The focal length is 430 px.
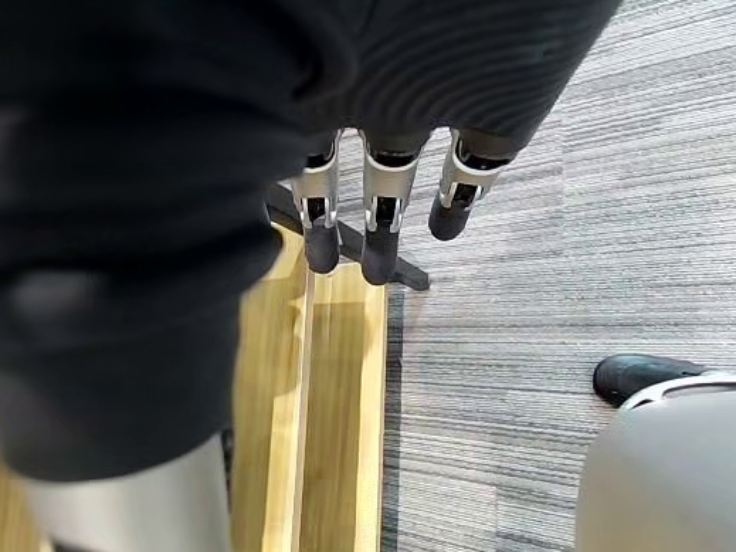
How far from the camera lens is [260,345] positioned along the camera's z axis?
41.0 centimetres

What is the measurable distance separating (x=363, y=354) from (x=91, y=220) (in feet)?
1.71

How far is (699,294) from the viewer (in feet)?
1.55

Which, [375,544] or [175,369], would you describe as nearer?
[175,369]

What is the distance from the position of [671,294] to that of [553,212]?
0.526 feet

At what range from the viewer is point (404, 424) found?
60.6 centimetres

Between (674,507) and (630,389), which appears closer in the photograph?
(674,507)

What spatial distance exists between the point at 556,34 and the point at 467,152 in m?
0.06

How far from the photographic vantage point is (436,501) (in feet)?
1.86

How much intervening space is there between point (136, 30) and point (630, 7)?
71.0 cm

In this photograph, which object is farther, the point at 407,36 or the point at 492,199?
the point at 492,199

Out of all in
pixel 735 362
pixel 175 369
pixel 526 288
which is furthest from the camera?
pixel 526 288

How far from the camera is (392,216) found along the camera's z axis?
157 mm

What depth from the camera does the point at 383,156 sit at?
12.2cm

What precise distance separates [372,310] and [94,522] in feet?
1.68

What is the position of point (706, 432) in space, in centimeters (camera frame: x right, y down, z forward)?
(10.9, 5.0, 13.9)

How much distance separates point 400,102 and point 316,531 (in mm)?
578

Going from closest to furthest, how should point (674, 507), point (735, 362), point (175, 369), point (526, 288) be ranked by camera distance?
1. point (175, 369)
2. point (674, 507)
3. point (735, 362)
4. point (526, 288)

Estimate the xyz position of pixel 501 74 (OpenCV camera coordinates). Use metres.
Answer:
(0.022, -0.033, 0.072)

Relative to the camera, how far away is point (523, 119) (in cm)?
9.3

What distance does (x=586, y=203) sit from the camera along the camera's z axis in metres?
0.54

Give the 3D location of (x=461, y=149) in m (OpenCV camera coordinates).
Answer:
(0.026, -0.036, 0.123)

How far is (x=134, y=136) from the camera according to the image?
41 millimetres
